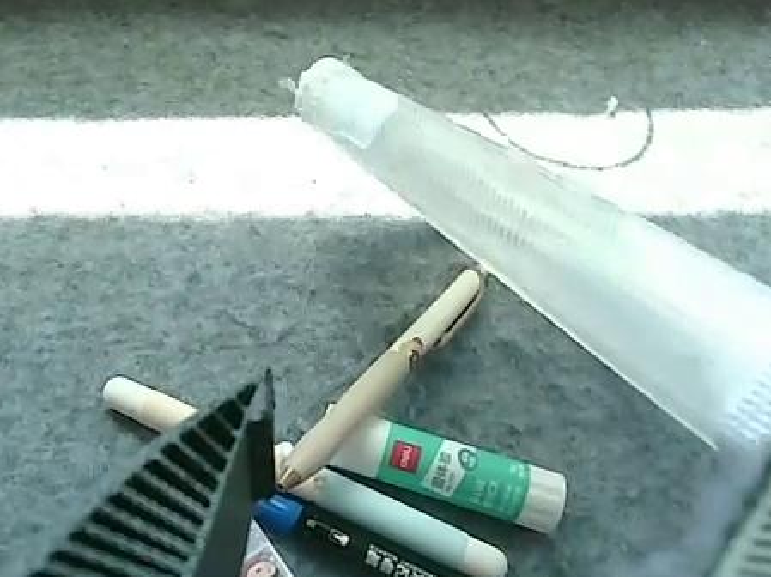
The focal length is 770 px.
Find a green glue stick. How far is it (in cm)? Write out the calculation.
Location: (509, 488)
Edges: (349, 439), (563, 507)
Apparent span = sqrt((563 - 349)**2 + (507 - 439)**2) = 225 px
Real span ~ 7.0 cm
Depth = focal length * real span / apparent span = 770 * 7.0 / 225 = 24.0 cm
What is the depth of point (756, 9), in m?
0.474
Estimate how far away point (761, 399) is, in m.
0.118
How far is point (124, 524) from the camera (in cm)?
9.0
